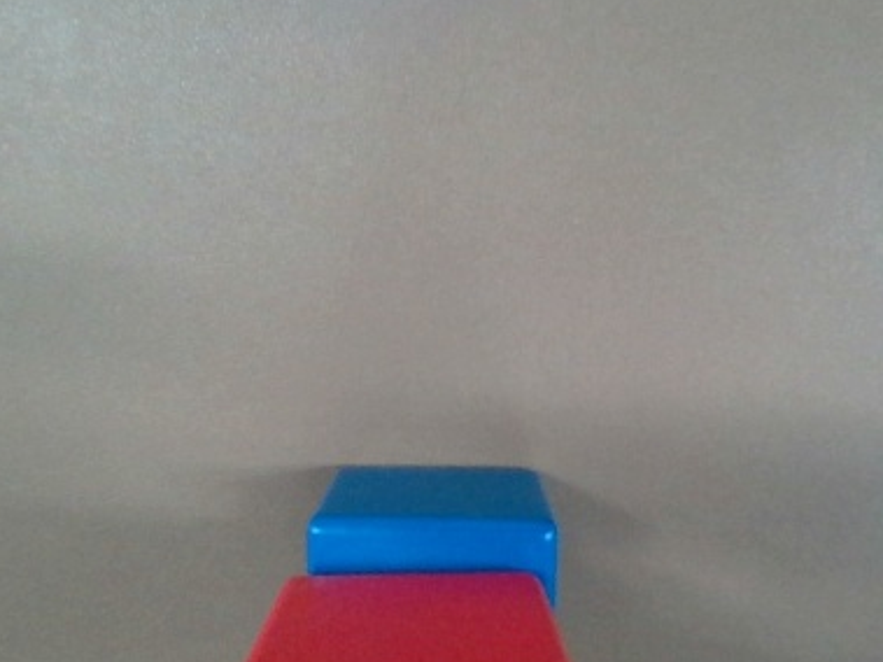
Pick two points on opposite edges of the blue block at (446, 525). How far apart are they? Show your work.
Actual span ≈ 4.8 cm
Opposite edges: (318, 509), (557, 539)
Apparent span = √((557 - 318)² + (539 - 509)²) = 241 px
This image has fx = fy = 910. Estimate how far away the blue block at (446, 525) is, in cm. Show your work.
Depth = focal length × actual span / apparent span = 910 × 4.8 / 241 = 18.1 cm
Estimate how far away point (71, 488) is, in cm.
21.8
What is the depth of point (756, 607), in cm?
22.9
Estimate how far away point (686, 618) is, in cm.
22.9
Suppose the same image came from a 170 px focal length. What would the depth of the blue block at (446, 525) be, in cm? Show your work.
Depth = focal length × actual span / apparent span = 170 × 4.8 / 241 = 3.4 cm
